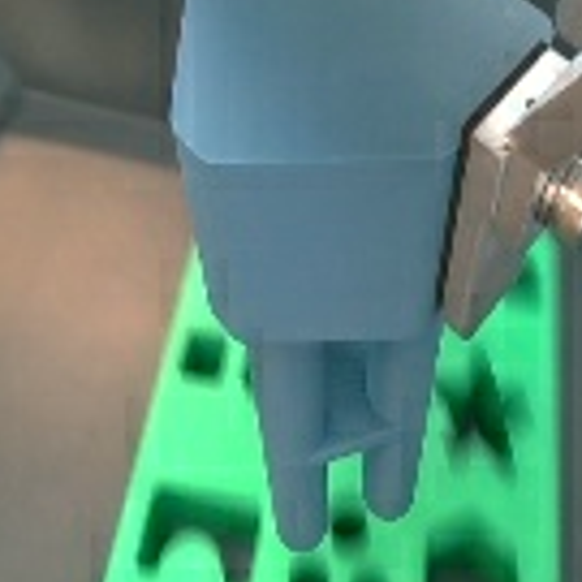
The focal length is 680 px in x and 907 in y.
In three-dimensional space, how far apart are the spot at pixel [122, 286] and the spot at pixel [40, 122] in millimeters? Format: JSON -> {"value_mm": 158}
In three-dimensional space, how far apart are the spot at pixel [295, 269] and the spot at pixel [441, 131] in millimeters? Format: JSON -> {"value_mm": 34}
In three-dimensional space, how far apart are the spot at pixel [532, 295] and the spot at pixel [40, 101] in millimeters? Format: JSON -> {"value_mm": 422}
